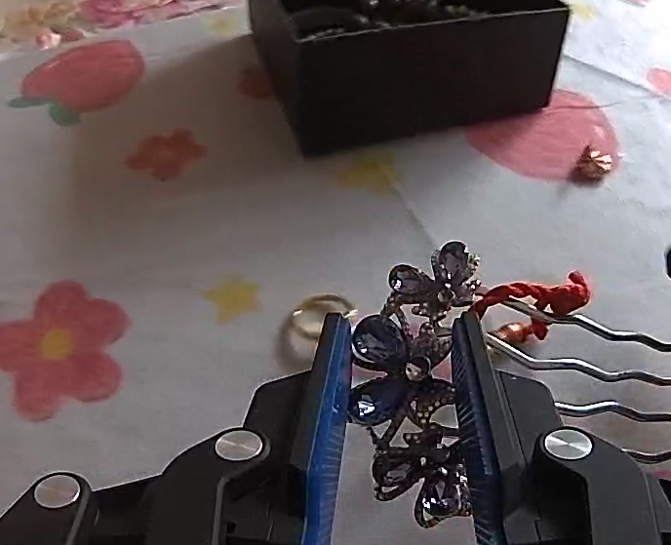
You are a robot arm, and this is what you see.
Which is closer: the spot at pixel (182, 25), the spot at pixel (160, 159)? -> spot at pixel (160, 159)
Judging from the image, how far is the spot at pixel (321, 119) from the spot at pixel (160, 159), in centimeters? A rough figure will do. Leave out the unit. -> 8
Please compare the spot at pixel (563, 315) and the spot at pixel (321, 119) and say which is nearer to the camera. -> spot at pixel (563, 315)
